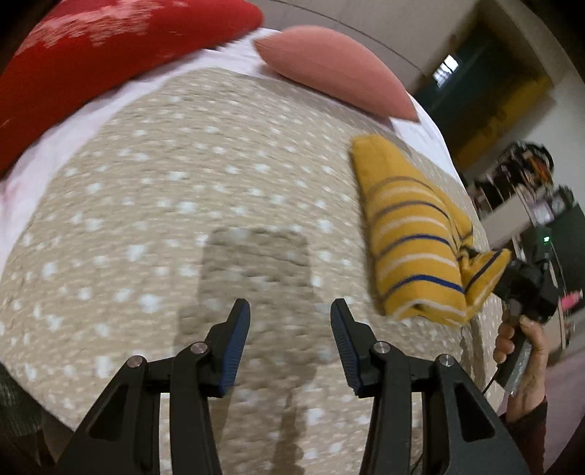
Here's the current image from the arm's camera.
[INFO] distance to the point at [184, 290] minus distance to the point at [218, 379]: 90 mm.
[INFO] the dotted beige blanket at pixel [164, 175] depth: 198 mm.
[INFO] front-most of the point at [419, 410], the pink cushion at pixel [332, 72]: The point at [419, 410].
